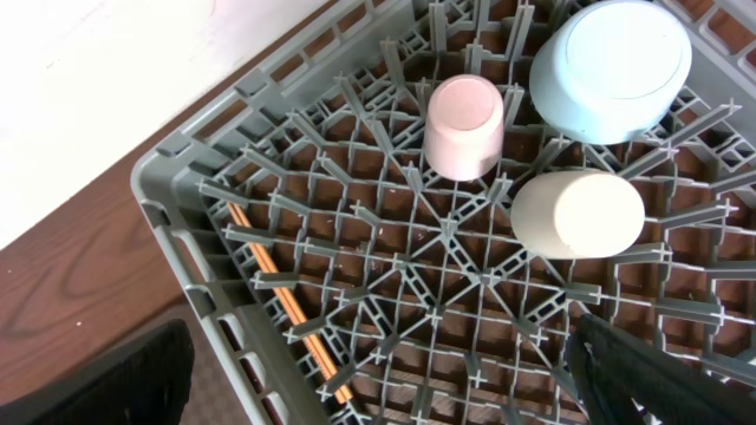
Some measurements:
Quick question, how long is the white cup near (575, 216)?
Options: 20.9 cm | 10.3 cm
Answer:
10.3 cm
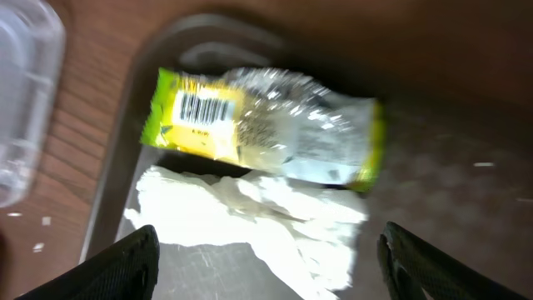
Quick question, how long is the snack wrapper?
Options: 6.6 cm | 12.8 cm | 3.4 cm | 1.7 cm
Answer:
12.8 cm
